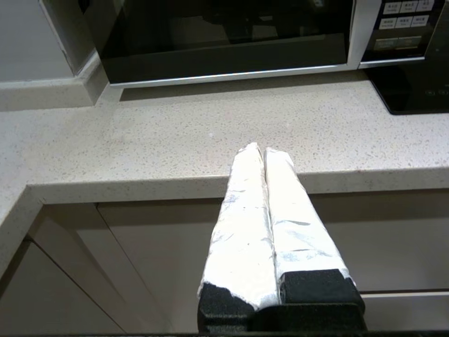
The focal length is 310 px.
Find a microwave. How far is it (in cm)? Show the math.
Location: (169, 42)
Endpoints: (94, 43), (428, 43)
Apparent size = 428 − 94 = 334 px
Physical size ≈ 48.1 cm
Distance = focal length × physical size / apparent size = 310 × 48.1 / 334 = 44.6 cm
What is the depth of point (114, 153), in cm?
40.1
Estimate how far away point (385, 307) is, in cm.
68.3
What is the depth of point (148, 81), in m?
0.47
